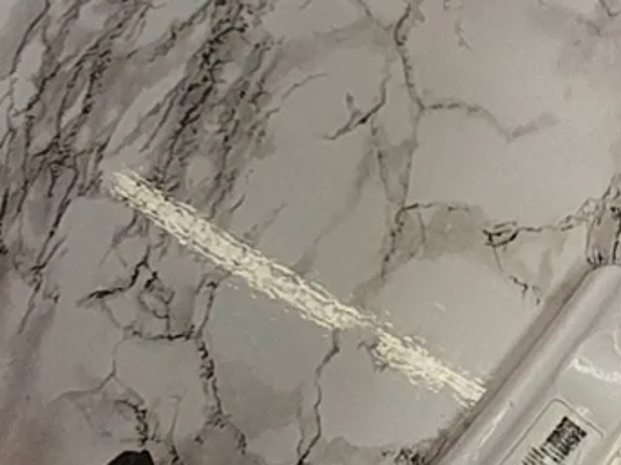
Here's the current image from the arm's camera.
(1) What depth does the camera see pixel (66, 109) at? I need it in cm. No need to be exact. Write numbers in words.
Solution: Twenty-four centimetres.
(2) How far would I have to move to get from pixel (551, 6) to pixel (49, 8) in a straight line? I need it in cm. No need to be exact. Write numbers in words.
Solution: Twenty-three centimetres.
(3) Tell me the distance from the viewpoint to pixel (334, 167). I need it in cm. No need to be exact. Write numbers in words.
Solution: Twenty-three centimetres.
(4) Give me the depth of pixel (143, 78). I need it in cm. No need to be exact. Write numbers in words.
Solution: Twenty-four centimetres.
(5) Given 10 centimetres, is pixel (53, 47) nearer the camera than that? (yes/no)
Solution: No.
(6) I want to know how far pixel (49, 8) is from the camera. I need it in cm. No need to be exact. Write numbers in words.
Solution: Twenty-five centimetres.
